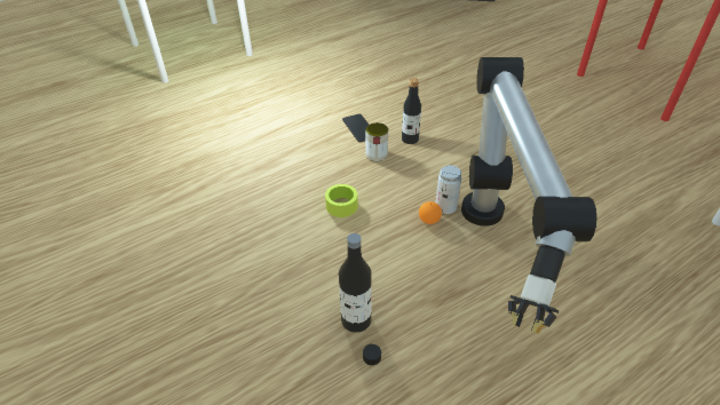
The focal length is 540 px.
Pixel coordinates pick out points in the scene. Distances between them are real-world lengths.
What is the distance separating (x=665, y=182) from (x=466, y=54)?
98.6 cm

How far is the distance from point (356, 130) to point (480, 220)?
1.956ft

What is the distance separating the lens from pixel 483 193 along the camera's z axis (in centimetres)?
155.3

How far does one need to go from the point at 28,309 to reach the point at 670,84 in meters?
2.335

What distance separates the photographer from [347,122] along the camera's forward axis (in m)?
1.986

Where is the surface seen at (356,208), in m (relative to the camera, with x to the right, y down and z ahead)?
(-0.010, 0.020, 1.658)

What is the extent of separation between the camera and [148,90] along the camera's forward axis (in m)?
2.181

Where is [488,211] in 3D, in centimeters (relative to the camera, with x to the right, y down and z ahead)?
(37.5, 2.6, 159.6)

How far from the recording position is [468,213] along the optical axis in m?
1.600

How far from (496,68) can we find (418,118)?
17.82 inches

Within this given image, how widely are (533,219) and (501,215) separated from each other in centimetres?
41.3

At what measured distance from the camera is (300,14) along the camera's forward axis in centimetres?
267.3

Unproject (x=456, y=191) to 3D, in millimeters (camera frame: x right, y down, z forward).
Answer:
(279, -31, 1582)

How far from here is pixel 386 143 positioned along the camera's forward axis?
1797 mm

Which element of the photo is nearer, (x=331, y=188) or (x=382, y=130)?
(x=331, y=188)

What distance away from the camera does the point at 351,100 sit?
2.112m

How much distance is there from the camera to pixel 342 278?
1218 mm

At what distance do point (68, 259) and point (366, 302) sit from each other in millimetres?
886

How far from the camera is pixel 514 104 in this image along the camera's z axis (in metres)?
1.339
